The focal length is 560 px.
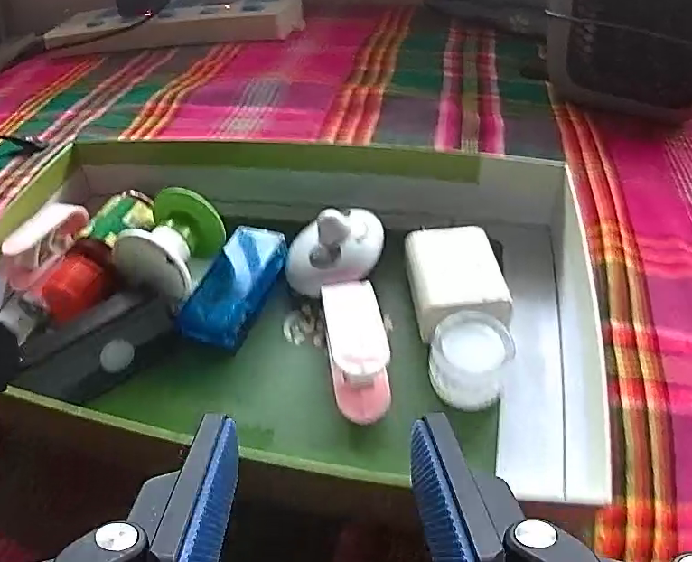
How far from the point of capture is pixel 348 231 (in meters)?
0.207

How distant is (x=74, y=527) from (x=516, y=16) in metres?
0.481

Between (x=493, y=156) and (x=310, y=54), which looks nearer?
(x=493, y=156)

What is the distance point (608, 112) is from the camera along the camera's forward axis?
1.096 ft

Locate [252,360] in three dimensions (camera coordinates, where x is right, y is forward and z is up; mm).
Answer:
(-33, 196, -29)

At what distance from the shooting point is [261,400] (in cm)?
18.5

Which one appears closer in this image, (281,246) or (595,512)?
(595,512)

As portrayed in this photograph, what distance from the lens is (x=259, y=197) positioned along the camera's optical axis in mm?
255

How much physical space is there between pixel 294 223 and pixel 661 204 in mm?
192

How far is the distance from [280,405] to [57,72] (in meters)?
0.428

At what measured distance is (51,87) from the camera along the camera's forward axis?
414 mm

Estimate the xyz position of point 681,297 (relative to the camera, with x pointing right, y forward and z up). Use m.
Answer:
(0.147, 0.212, -0.007)

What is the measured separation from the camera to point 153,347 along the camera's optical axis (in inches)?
7.46

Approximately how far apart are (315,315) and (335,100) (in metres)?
0.182

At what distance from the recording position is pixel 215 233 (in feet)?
0.679

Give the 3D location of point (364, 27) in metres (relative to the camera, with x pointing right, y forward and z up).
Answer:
(0.018, 0.455, 0.223)

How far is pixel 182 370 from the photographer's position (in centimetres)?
19.4

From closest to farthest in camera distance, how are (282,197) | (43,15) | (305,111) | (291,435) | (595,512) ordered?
(595,512), (291,435), (282,197), (305,111), (43,15)

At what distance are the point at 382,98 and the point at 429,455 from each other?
0.922 ft

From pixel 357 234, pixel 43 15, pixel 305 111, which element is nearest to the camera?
pixel 357 234

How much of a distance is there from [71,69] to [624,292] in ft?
1.575

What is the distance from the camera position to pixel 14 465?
165mm

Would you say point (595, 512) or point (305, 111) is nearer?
point (595, 512)
